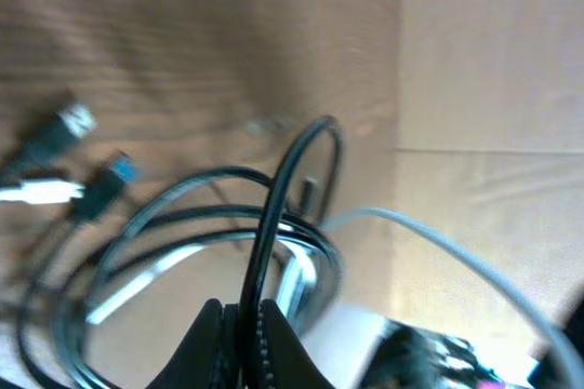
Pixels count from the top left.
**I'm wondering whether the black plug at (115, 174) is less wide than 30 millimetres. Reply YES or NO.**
YES.

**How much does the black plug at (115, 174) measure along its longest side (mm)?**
I make the black plug at (115, 174) about 44 millimetres.

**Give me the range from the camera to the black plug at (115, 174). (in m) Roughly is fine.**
The depth is 0.19 metres.

